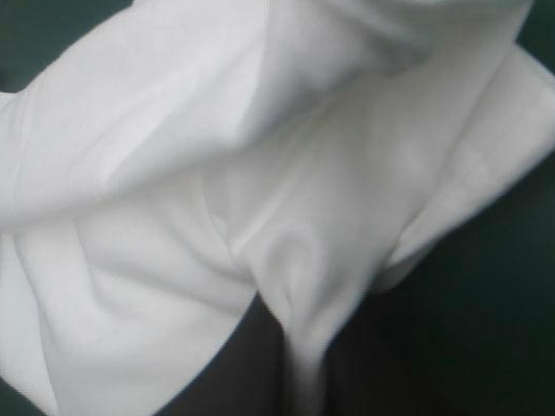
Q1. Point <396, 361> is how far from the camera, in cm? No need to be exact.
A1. approx. 9cm

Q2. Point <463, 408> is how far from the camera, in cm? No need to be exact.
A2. approx. 11cm

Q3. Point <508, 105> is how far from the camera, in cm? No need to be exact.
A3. approx. 10cm

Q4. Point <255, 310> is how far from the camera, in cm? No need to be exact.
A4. approx. 10cm

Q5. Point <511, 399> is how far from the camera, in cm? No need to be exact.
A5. approx. 10cm

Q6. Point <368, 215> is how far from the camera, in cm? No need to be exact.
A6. approx. 11cm

